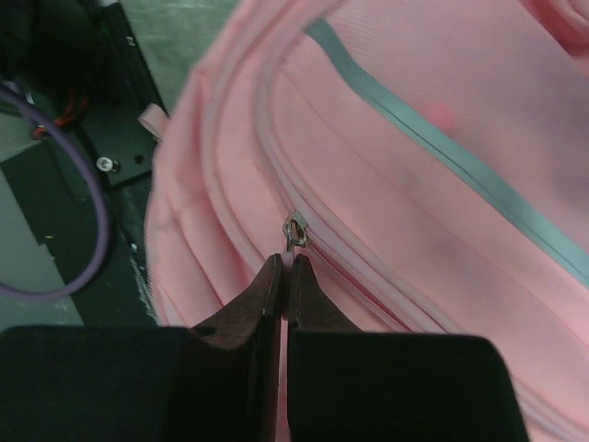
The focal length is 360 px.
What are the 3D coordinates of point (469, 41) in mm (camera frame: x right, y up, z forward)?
(76, 81, 163)

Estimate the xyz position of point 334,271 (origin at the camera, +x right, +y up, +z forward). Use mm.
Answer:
(14, -22, 153)

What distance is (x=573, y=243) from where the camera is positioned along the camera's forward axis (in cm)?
15.9

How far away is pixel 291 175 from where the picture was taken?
0.145 m

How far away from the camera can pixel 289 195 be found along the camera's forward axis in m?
0.147

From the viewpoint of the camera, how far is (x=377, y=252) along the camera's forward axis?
5.95 inches

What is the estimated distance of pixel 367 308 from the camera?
0.530 feet

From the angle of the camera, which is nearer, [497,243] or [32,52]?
[497,243]

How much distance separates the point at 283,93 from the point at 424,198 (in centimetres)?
7.5

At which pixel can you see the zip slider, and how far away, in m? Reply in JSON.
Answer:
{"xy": [294, 231], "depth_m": 0.146}

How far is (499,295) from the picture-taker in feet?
0.500

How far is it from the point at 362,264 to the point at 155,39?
0.221 metres

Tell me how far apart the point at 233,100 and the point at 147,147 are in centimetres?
12.1

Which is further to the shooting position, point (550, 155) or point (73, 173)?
point (73, 173)

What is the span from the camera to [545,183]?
164 mm

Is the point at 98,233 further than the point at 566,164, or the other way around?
the point at 98,233

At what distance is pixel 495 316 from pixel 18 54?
0.882ft

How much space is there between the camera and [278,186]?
5.83 inches
